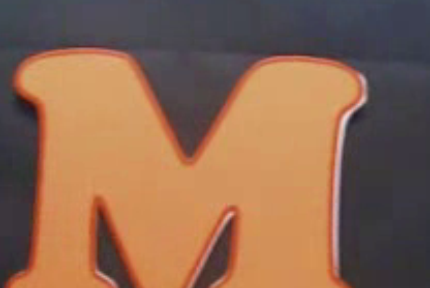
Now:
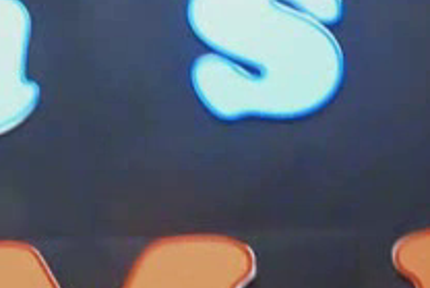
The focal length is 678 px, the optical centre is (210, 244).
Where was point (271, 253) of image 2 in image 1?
[381, 83]
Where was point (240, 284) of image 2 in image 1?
[349, 110]
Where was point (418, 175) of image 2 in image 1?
out of view
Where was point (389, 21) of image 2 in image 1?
out of view
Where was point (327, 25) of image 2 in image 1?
out of view
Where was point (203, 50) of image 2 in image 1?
out of view
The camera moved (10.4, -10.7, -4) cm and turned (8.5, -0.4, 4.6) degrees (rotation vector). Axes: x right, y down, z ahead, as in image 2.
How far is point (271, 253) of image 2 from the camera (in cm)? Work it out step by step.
Match in image 1: (381, 83)
Lens distortion: too large to triangulate
Estimated depth ≈ 73.3 cm
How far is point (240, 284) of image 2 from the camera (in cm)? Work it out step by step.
Match in image 1: (349, 110)
Lens distortion: too large to triangulate
Estimated depth ≈ 72.7 cm
